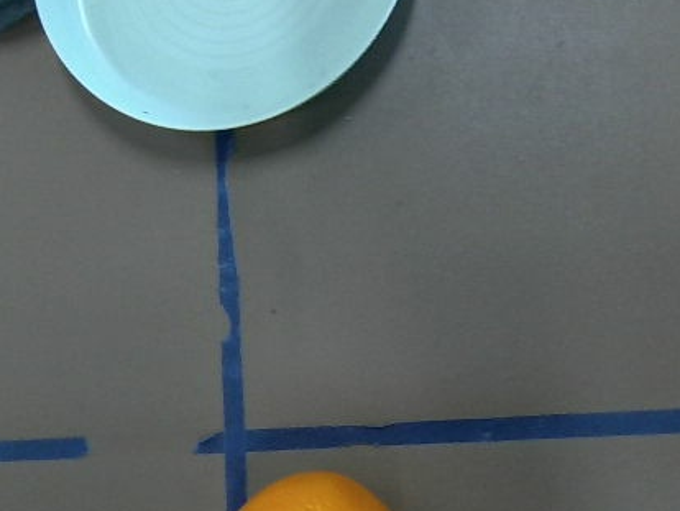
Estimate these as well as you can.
### the camera and point 401,275 less than 100 mm apart? Answer in JSON.
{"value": false}

### In the actual world, point 35,91 is how far from point 646,43? I need it in millimeters. Answer in JSON.
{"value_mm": 292}

### Next: point 191,35 or point 590,235, which is closer to the camera? Answer in JSON.
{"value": "point 590,235"}

